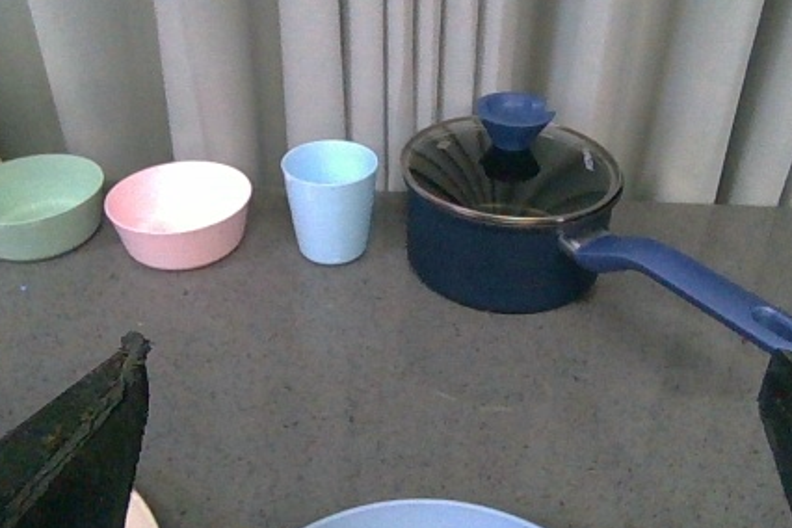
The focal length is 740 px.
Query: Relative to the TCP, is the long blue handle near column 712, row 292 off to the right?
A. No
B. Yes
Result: B.
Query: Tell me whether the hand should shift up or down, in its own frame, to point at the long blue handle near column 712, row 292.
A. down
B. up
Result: A.
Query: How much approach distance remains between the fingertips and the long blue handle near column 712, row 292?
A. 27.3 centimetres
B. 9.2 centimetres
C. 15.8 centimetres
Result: A.
